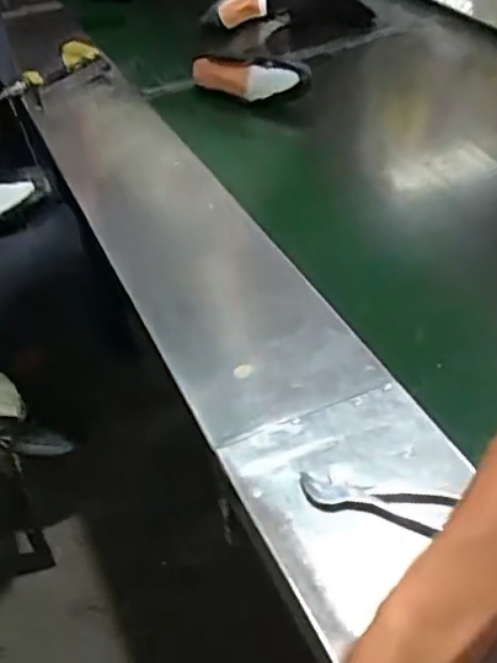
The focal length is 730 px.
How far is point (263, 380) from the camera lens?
32.91 inches

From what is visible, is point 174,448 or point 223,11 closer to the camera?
point 174,448

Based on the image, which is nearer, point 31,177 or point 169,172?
point 31,177

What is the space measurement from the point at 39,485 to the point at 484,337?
1.513 metres

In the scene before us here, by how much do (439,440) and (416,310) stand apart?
62.74 inches

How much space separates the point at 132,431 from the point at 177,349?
586mm

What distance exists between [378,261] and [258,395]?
144.1cm

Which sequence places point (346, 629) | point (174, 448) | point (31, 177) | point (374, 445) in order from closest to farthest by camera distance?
point (346, 629)
point (374, 445)
point (31, 177)
point (174, 448)

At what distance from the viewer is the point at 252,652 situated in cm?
133.6

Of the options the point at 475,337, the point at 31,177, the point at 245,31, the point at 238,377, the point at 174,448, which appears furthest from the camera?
the point at 475,337

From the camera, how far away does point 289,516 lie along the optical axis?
2.284ft

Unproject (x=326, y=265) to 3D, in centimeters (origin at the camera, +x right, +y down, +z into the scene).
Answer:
(22.1, -18.7, 211.1)

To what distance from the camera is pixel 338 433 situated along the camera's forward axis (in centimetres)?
77.3

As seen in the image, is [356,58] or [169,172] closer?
[169,172]

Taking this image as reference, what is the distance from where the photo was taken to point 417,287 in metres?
2.270

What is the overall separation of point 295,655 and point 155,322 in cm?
77.6

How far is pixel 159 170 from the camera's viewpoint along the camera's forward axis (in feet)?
4.271

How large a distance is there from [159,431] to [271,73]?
2.377 ft

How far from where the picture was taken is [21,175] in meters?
1.161

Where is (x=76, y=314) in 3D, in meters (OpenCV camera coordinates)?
(-0.304, -0.030, 1.280)

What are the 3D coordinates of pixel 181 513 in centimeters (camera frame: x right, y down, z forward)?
(-13.5, 36.5, 144.2)

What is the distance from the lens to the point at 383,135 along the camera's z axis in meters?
1.875

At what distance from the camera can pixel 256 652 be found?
4.390 ft
